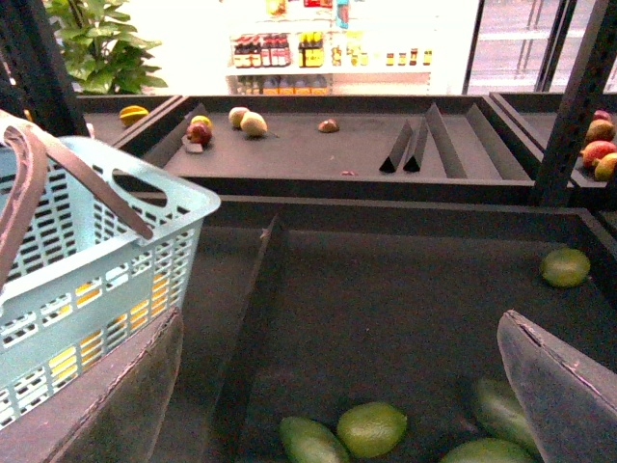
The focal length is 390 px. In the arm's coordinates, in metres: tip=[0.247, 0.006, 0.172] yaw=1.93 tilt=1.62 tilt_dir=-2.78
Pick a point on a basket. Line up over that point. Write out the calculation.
Basket: pixel (89, 282)
Where the gripper would land: below the image
Offset right in the image: about -0.189 m
Offset up in the image: about 0.176 m
Image right, in the arm's axes = (cos(yaw), sin(yaw)) = (cos(1.93), sin(1.93)) = (-0.352, 0.936)
Image up, in the arm's axes = (-sin(yaw), cos(yaw)) = (-0.936, -0.352)
Move = offset right * image right + offset up * image up = -0.189 * (-0.352, 0.936) + 0.176 * (-0.936, -0.352) = (-0.098, -0.239) m
Target = tip + move = (0.247, 0.006) + (-0.098, -0.239) = (0.149, -0.233) m
Distance to move = sqrt((-0.098)^2 + (-0.239)^2) = 0.258 m
Lined up before moving (within 0.02 m)? 0.258 >= 0.02, so no
